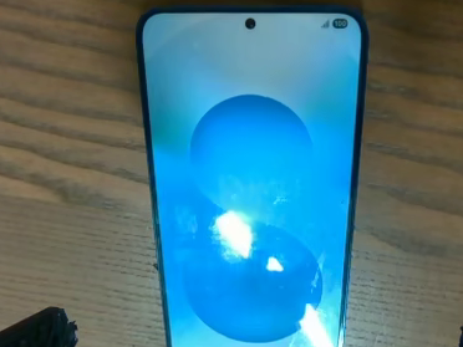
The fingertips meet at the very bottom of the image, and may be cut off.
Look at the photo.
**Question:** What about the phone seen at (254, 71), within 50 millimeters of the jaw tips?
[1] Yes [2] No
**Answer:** 2

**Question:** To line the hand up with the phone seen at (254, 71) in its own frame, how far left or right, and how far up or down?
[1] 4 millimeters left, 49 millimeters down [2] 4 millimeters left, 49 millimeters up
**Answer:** 2

